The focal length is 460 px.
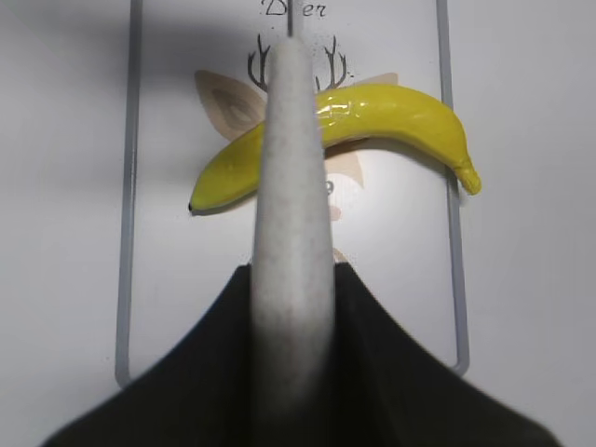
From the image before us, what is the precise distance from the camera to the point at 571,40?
0.328m

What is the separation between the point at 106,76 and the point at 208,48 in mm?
72

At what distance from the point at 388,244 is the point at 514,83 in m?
0.146

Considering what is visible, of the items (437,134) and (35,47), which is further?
(35,47)

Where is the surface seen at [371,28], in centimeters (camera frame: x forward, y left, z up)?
(32.2, -5.0, 12.5)

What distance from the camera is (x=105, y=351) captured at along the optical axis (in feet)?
0.959

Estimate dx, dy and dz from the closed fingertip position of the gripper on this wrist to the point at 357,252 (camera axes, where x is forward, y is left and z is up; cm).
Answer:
(17.9, -3.9, -0.5)

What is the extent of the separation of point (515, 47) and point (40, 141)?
1.095ft

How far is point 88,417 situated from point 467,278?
28.0 centimetres

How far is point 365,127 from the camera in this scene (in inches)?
11.06

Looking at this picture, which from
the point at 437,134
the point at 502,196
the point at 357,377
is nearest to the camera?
the point at 357,377

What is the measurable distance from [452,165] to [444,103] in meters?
0.050

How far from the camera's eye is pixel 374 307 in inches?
3.70

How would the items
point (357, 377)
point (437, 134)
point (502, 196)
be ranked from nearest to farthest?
point (357, 377), point (437, 134), point (502, 196)

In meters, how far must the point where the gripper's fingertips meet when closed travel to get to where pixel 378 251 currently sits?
0.187

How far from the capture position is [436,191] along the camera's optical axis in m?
0.308

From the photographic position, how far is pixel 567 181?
31.5cm

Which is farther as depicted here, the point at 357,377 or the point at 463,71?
the point at 463,71

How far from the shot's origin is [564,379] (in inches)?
11.74

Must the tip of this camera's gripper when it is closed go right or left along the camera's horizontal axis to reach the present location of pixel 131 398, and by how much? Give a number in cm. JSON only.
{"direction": "left", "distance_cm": 2.3}

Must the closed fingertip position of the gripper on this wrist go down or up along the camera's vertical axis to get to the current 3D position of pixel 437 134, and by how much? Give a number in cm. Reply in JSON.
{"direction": "up", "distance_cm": 7.0}

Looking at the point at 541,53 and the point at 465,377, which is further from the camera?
the point at 541,53

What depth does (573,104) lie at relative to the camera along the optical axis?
322 millimetres

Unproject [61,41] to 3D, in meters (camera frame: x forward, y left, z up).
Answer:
(0.318, 0.164, 0.114)

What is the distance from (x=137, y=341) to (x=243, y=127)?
0.154 m

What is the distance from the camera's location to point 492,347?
0.981 feet

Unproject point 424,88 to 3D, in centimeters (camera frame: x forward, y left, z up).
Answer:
(31.7, -8.6, 8.2)
